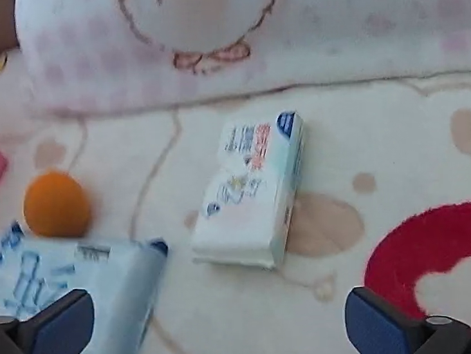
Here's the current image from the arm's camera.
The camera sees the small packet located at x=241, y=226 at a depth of 8.7 in.
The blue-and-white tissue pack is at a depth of 10.0 in.
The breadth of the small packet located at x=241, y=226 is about 1.7 in.
